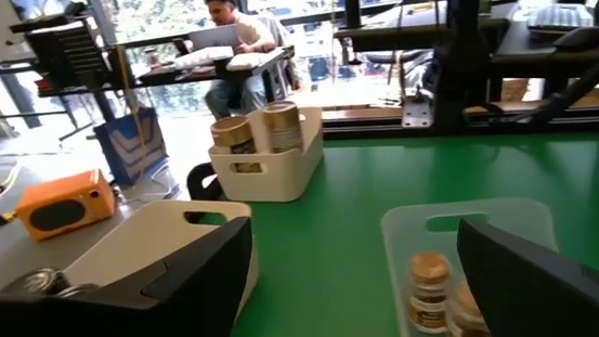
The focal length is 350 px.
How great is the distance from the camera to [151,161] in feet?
9.53

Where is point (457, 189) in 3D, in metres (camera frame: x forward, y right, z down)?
(0.473, 0.218, 0.028)

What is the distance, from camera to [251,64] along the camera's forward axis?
1978mm

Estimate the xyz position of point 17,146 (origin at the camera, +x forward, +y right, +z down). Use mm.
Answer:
(3828, -3007, -231)

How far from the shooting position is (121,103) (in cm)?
281.2

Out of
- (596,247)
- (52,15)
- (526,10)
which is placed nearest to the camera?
(596,247)

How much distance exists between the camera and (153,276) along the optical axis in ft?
0.22

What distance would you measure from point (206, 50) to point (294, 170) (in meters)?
1.99

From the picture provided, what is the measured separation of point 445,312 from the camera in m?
0.26

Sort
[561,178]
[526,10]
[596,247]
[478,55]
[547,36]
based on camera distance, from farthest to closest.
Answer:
1. [526,10]
2. [547,36]
3. [478,55]
4. [561,178]
5. [596,247]

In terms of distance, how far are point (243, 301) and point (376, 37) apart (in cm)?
89.0

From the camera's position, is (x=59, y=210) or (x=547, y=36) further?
(x=59, y=210)

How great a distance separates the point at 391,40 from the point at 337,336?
898mm

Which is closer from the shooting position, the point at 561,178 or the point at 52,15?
the point at 561,178

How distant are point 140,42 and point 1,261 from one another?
2229 mm

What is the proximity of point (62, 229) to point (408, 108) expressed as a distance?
7.717ft

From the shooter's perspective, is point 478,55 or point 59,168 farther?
point 59,168

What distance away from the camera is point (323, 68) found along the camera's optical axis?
335.1cm

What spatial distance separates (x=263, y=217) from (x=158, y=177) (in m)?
2.48

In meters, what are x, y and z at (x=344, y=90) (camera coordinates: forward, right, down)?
(3.339, 0.435, -0.743)

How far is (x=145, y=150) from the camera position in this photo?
286.6cm

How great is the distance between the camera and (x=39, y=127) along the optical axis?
160.91 inches

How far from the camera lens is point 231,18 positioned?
2.45 meters
